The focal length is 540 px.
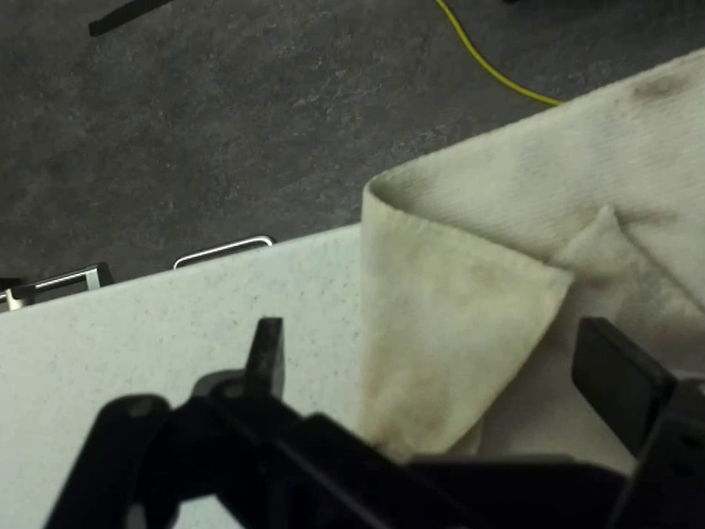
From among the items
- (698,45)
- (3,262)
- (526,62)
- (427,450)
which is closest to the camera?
(427,450)

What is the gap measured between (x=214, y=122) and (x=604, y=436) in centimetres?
131.6

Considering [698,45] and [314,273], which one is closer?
[314,273]

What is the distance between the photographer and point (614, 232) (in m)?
0.192

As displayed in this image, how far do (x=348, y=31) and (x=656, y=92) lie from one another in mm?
1105

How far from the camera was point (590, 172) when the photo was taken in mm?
192

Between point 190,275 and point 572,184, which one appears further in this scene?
point 190,275

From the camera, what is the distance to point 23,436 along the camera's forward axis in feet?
1.211

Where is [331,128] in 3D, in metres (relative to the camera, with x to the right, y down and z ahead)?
(-0.049, -0.311, 1.235)

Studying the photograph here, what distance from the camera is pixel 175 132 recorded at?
141.7 cm

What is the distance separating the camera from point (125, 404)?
0.344 ft

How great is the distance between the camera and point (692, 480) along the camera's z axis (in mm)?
85

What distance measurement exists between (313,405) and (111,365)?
140mm

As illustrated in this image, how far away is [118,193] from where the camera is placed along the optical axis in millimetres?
1532

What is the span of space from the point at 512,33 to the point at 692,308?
997 mm

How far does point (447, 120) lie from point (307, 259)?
949mm

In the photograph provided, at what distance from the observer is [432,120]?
1.138 m

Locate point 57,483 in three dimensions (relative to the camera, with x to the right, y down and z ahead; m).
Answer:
(-0.201, 0.150, 0.357)

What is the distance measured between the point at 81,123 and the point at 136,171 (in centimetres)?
25.6

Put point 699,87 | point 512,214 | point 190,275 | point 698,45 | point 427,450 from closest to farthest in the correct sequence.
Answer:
point 699,87
point 512,214
point 427,450
point 190,275
point 698,45

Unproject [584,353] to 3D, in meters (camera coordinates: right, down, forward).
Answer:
(0.066, 0.025, 0.157)

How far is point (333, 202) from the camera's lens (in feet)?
4.146

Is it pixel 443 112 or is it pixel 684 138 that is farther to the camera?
pixel 443 112
